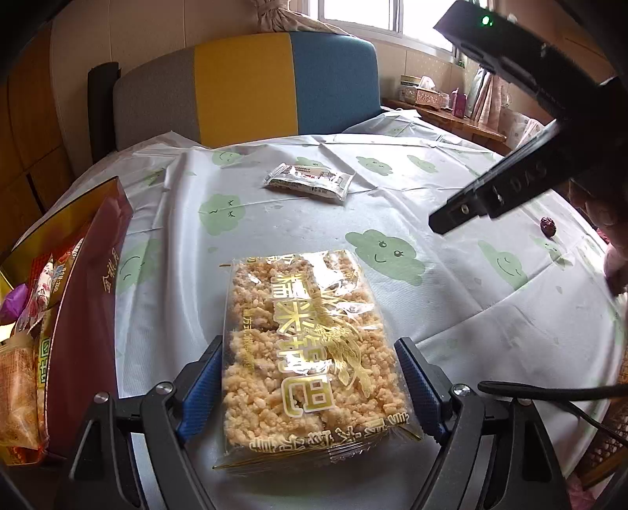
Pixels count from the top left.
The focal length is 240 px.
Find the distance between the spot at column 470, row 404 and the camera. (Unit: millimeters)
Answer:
57
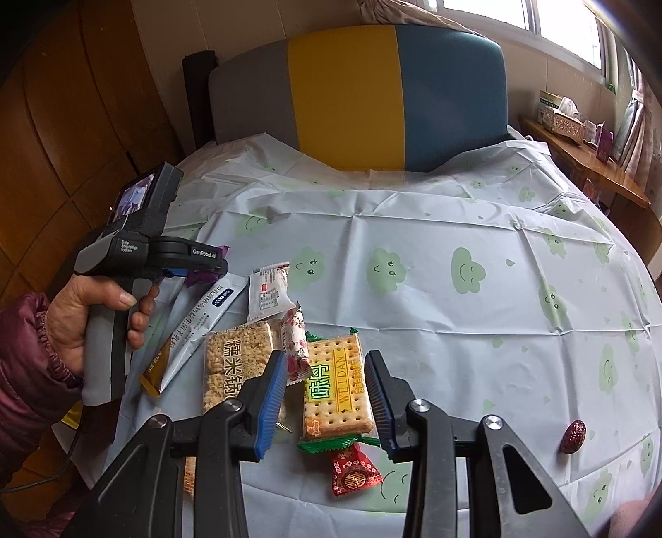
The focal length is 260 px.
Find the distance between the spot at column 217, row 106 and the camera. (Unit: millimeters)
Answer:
756
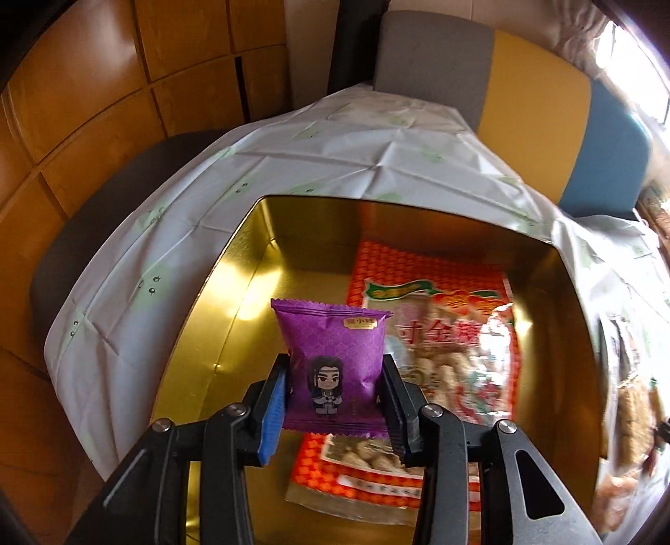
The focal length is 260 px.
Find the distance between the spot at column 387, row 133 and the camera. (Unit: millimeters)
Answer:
345
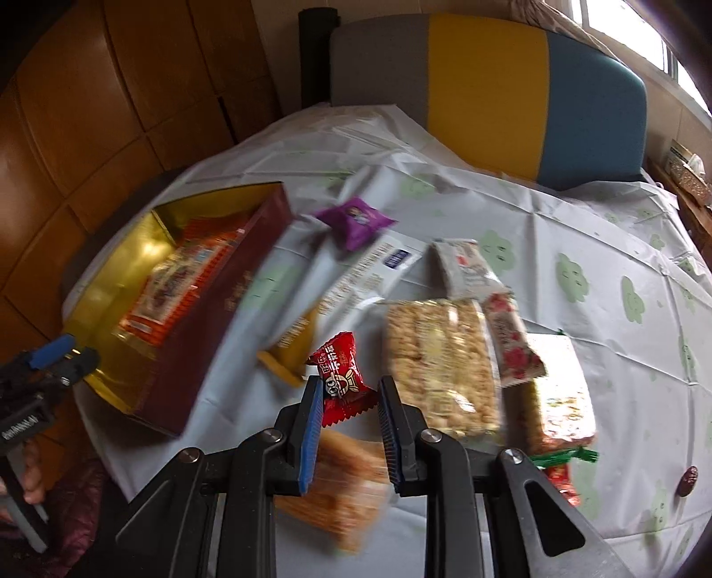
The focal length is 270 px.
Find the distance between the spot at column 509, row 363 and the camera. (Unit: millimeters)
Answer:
153
